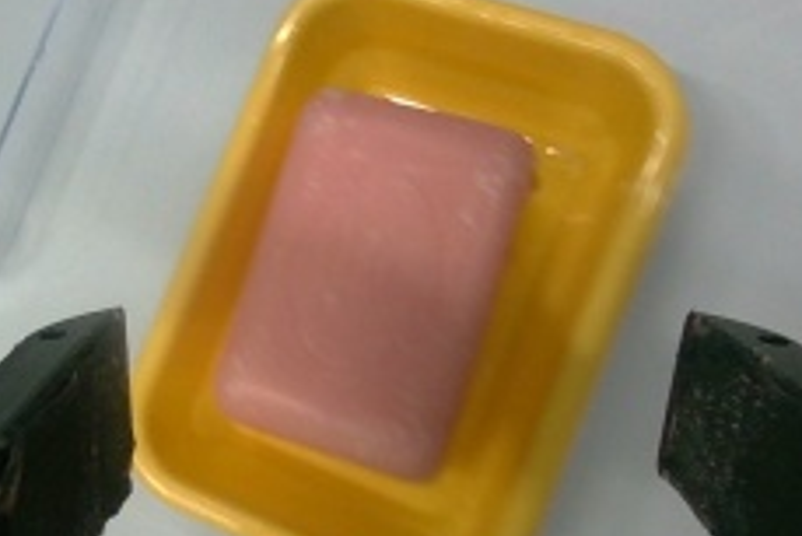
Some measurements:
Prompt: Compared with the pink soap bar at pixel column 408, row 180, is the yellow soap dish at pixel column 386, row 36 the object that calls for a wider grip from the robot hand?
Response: Yes

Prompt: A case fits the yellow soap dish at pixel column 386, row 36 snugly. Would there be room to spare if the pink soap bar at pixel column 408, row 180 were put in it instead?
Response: Yes

